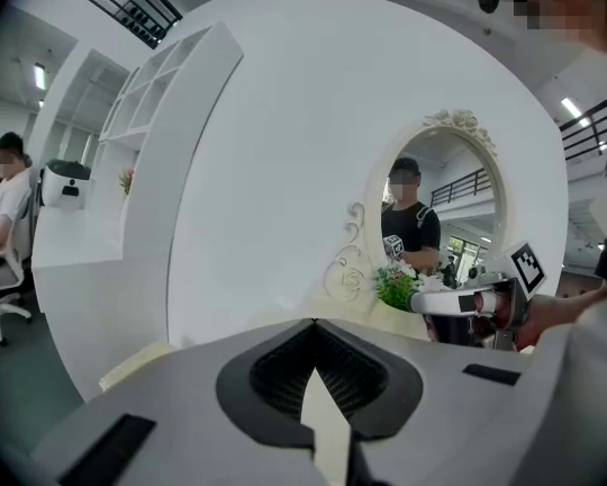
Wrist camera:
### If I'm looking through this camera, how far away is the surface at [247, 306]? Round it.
64 cm

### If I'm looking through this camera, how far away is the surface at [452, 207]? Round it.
44 cm

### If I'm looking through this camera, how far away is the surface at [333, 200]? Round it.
53 cm

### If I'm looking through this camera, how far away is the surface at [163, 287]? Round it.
75 cm

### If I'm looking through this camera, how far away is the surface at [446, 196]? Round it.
44 cm

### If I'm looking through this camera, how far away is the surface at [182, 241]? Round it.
73 cm

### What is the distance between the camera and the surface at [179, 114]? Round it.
53 cm

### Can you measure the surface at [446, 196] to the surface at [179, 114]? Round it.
109 cm

